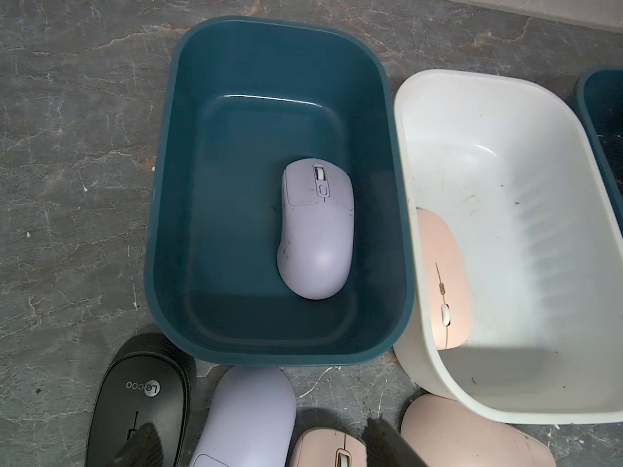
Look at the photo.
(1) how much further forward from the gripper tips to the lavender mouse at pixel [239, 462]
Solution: That'd be 0.055m.
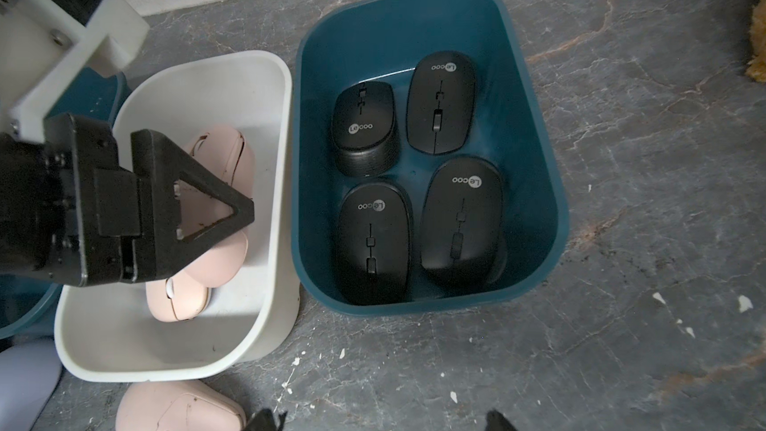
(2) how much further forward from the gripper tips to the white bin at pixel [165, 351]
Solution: That'd be 0.121m.
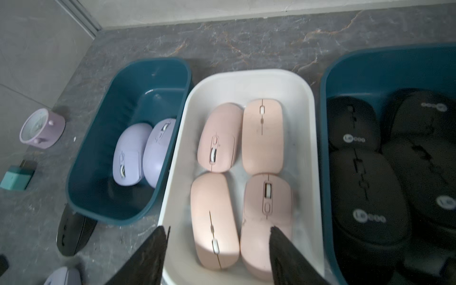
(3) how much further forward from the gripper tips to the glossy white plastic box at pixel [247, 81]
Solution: That'd be 0.165m.
